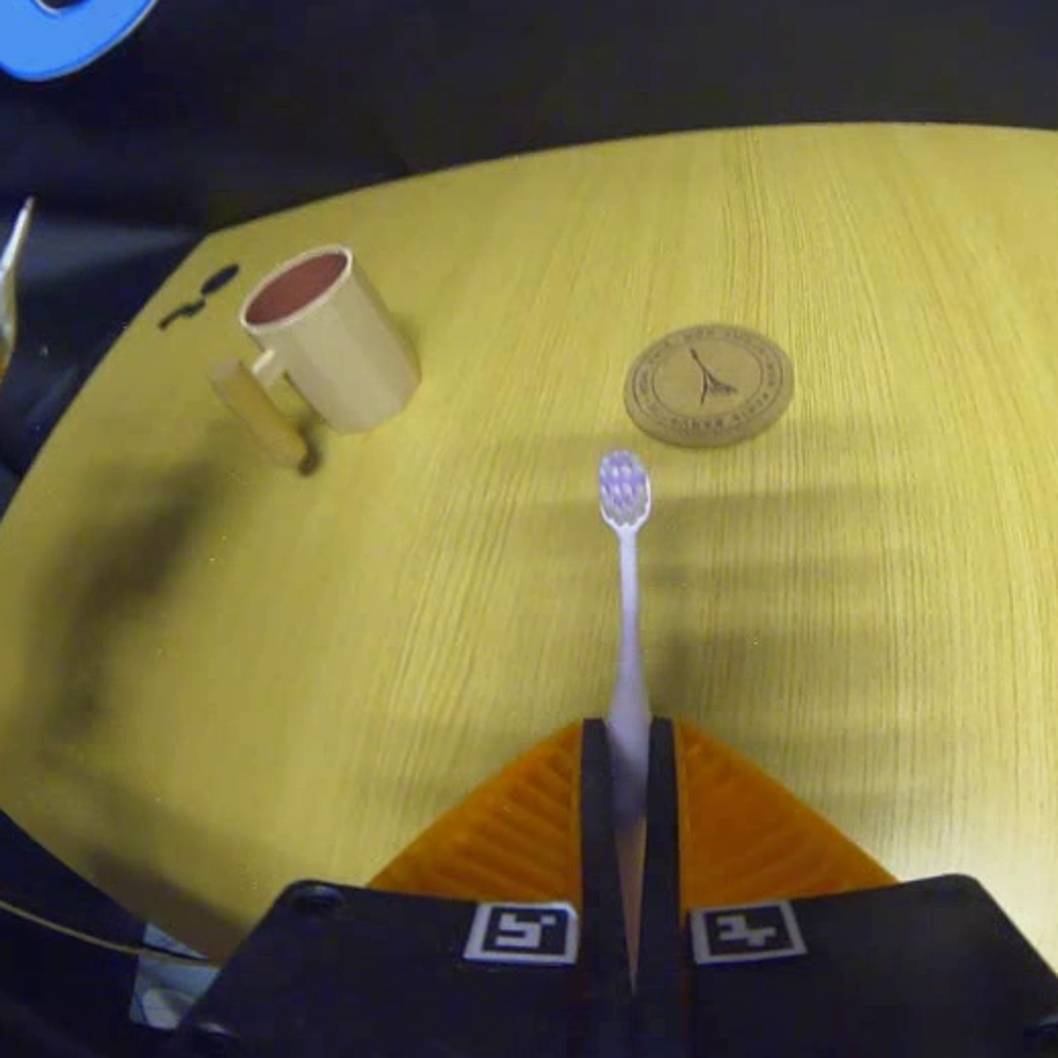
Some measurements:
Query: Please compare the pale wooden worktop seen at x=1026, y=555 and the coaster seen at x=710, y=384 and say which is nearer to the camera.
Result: pale wooden worktop
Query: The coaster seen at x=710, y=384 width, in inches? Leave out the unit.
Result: 3.5
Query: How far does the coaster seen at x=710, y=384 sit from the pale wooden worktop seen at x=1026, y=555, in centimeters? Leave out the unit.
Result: 18.9
